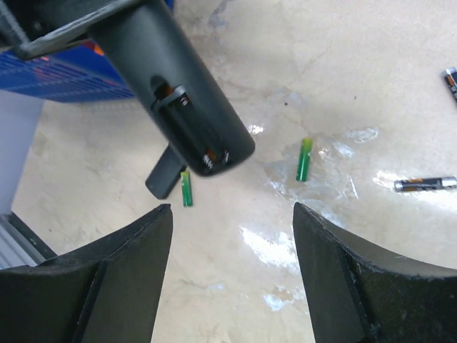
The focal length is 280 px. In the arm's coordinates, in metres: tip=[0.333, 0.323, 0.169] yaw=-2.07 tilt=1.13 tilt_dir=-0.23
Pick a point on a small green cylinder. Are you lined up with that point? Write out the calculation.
Small green cylinder: pixel (307, 143)
Where the gripper would land, going straight down: (306, 218)
Error right in the picture ≈ 0.007 m
Error up in the picture ≈ 0.073 m
Picture right, in the arm's axes = (cos(yaw), sin(yaw)) = (cos(-2.07), sin(-2.07)) = (-0.479, -0.878)
Picture up, in the arm's axes = (-sin(yaw), cos(yaw)) = (0.878, -0.479)
Move = error right · picture right + error up · picture up = 0.007 · (-0.479, -0.878) + 0.073 · (0.878, -0.479) = (0.061, -0.041) m
New position = tip + move = (0.333, 0.323) + (0.061, -0.041) = (0.394, 0.282) m
Length of the move = √(0.061² + (-0.041)²) = 0.073 m
Lined up (within 0.02 m)? 0.073 ≥ 0.02, so no
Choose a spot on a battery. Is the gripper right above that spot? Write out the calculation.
Battery: pixel (433, 184)
Where the gripper would land, going straight down: (306, 218)
Error right in the picture ≈ 0.106 m
Error up in the picture ≈ 0.026 m
Picture right, in the arm's axes = (cos(yaw), sin(yaw)) = (cos(-2.07), sin(-2.07)) = (-0.479, -0.878)
Picture up, in the arm's axes = (-sin(yaw), cos(yaw)) = (0.878, -0.479)
Move = error right · picture right + error up · picture up = 0.106 · (-0.479, -0.878) + 0.026 · (0.878, -0.479) = (-0.028, -0.106) m
New position = tip + move = (0.333, 0.323) + (-0.028, -0.106) = (0.305, 0.217) m
Length of the move = √((-0.028)² + (-0.106)²) = 0.110 m
Lined up (within 0.02 m)? 0.110 ≥ 0.02, so no
